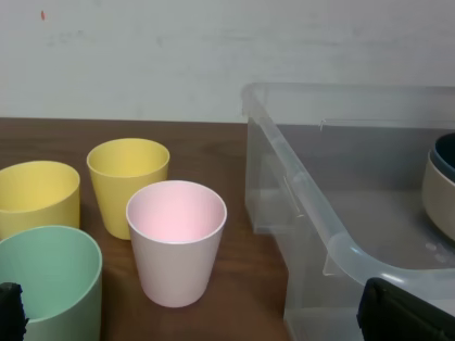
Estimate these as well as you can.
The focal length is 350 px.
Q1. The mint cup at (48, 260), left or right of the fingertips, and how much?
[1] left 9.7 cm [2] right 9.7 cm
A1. 1

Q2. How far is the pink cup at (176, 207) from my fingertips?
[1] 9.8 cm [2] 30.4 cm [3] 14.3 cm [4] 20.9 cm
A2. 4

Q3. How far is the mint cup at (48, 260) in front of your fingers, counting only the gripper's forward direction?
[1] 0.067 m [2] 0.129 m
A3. 2

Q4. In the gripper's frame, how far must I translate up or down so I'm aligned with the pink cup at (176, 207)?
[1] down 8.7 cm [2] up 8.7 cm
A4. 1

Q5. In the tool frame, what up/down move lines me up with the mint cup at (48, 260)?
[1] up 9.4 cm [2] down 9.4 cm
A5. 2

